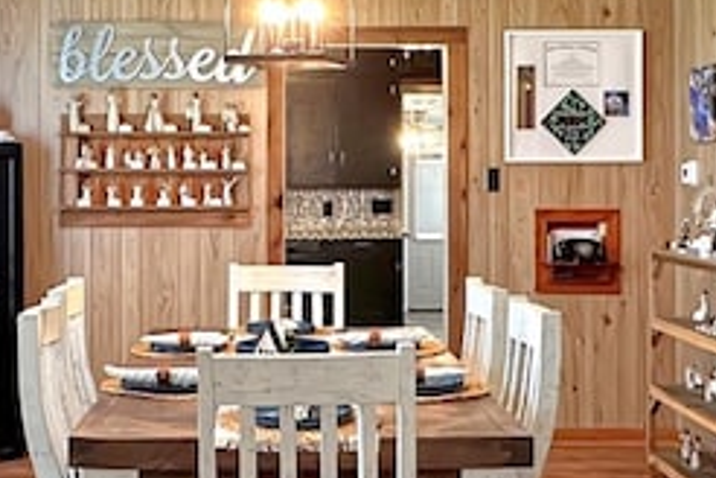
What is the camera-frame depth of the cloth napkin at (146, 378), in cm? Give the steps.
Opposite edges: (104, 379), (197, 380)
Physical size parallel to the image plane ≈ 24.0 cm
Apparent size = √((197 - 104)² + (380 - 379)²) = 93 px
Focal length ≈ 1370 px
Depth = focal length · physical size / apparent size = 1370 · 24.0 / 93 = 353.5 cm
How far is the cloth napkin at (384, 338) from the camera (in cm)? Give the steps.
Opposite edges: (332, 341), (436, 340)
Physical size parallel to the image plane ≈ 32.6 cm
Apparent size = √((436 - 332)² + (341 - 340)²) = 104 px
Depth = focal length · physical size / apparent size = 1370 · 32.6 / 104 = 429.4 cm
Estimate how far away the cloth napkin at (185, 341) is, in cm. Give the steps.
Opposite edges: (139, 341), (230, 341)
Physical size parallel to the image plane ≈ 28.7 cm
Apparent size = 230 - 139 = 91 px
Depth = focal length · physical size / apparent size = 1370 · 28.7 / 91 = 432.1 cm
